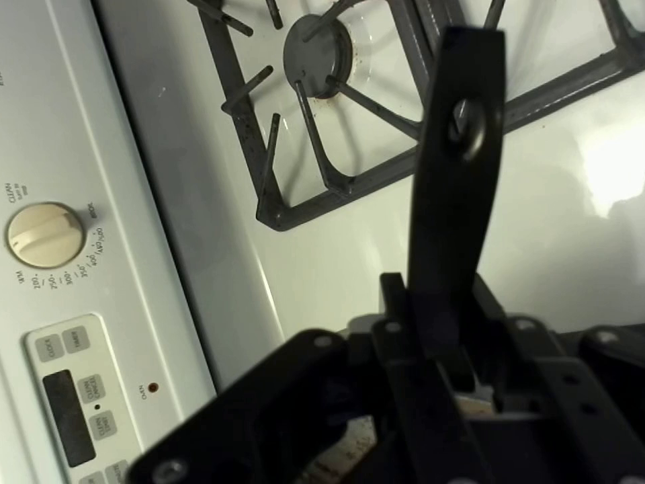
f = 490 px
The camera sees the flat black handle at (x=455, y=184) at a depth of 0.12 meters.
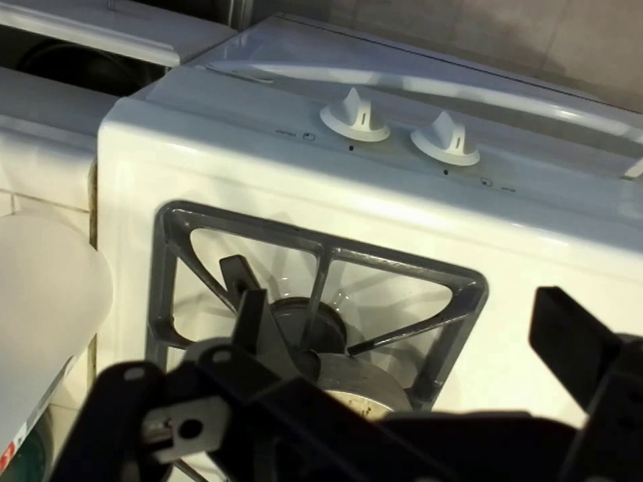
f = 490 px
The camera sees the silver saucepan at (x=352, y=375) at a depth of 0.37 meters.
